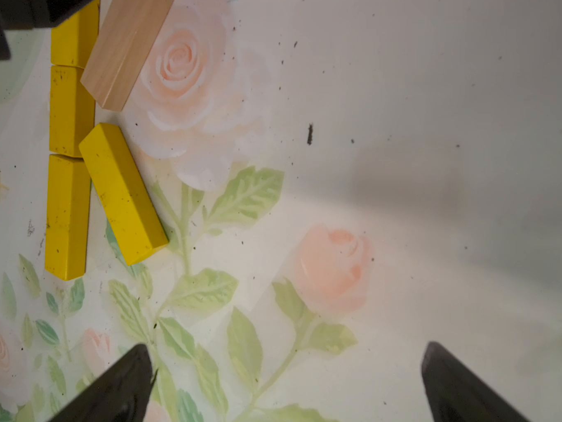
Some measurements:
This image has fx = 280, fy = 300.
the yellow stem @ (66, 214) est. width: 33 millimeters
